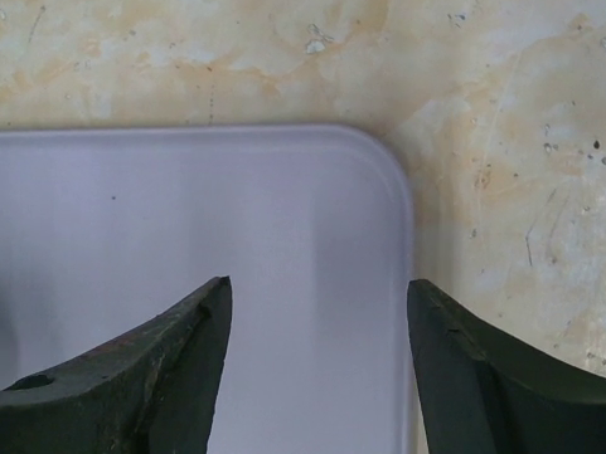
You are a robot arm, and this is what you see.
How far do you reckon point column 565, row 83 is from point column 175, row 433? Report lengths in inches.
approximately 6.8 inches
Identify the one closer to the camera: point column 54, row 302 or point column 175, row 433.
point column 175, row 433
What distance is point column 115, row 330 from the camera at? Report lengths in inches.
approximately 9.7 inches
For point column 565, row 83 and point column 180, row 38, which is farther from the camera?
point column 180, row 38
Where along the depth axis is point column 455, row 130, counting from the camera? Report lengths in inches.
approximately 7.5 inches
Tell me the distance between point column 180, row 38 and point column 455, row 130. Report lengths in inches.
approximately 5.1 inches
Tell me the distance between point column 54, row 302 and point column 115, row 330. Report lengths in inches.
approximately 1.5 inches
